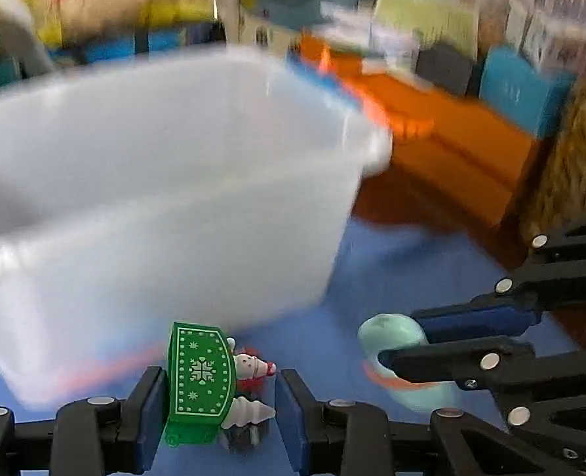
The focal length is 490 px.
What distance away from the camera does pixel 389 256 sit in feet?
1.312

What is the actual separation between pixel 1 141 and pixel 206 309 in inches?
7.29

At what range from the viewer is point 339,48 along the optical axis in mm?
517

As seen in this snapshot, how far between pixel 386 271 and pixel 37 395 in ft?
0.891

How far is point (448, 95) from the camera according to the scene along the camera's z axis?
1.493ft

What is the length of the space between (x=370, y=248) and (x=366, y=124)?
0.142 meters

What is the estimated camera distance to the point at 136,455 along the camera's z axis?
0.091 metres

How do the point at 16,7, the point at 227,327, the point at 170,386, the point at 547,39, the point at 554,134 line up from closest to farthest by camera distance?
the point at 170,386 → the point at 227,327 → the point at 547,39 → the point at 554,134 → the point at 16,7

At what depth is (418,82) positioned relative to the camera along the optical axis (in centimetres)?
47.2

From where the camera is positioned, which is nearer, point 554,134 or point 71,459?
point 71,459

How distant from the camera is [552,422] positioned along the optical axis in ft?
0.429

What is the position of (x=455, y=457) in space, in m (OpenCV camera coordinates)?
(0.030, 0.038, 0.078)

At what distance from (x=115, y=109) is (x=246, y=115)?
0.349 feet

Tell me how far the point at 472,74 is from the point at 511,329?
32.0cm

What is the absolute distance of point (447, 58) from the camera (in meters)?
0.440

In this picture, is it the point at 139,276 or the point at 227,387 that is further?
the point at 139,276

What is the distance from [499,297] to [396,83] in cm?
35.0

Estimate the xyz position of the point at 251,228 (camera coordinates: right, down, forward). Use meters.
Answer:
(-0.022, -0.005, 0.254)

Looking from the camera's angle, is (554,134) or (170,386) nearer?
(170,386)

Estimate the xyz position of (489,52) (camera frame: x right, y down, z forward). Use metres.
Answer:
(0.215, -0.198, 0.469)

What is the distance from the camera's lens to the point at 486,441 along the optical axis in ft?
0.278

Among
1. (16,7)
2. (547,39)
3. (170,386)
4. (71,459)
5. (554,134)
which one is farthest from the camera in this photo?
(16,7)

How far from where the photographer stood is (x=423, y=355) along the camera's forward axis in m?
0.197
